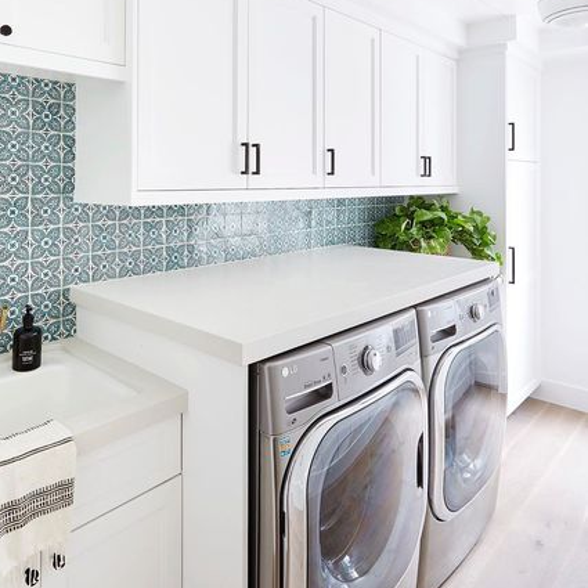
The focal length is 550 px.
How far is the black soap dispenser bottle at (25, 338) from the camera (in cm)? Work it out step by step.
Edge pixels: (27, 304), (26, 371)
Real size: about 18.5 cm
Size in the image = sqrt((27 - 26)^2 + (371 - 304)^2) = 67 px
Distance = focal length * real size / size in the image = 550 * 18.5 / 67 = 151.9 cm
